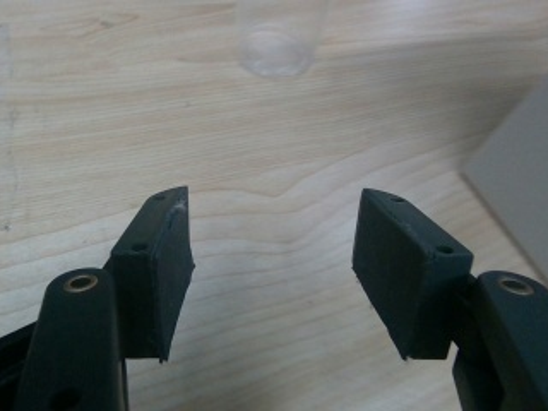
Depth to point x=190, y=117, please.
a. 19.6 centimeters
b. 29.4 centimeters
a
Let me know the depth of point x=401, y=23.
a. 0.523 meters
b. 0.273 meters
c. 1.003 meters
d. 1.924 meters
b
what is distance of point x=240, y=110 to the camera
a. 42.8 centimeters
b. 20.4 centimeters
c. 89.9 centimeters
b
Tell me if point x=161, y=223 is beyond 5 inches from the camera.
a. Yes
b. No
b
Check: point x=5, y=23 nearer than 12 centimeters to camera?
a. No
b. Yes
a
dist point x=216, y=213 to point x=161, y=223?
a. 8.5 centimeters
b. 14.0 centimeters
a
